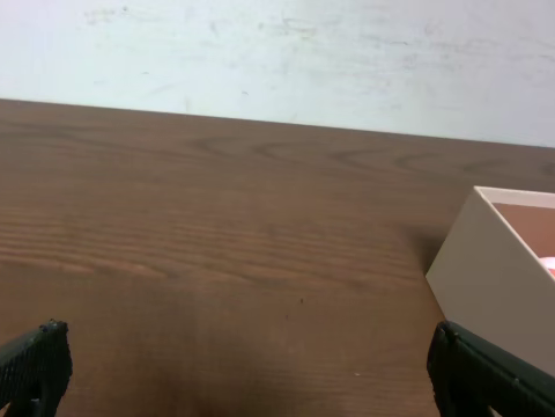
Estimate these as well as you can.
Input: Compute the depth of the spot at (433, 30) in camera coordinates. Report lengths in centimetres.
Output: About 54.5 centimetres from the camera.
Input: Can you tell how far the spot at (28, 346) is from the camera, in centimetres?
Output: It's roughly 7.4 centimetres from the lens.
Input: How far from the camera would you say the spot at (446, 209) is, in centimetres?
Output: Around 47.0 centimetres.
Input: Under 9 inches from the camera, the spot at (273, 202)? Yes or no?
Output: no
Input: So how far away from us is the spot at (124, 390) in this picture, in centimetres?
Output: Around 23.0 centimetres.
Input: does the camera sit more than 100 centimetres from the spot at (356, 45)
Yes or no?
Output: no
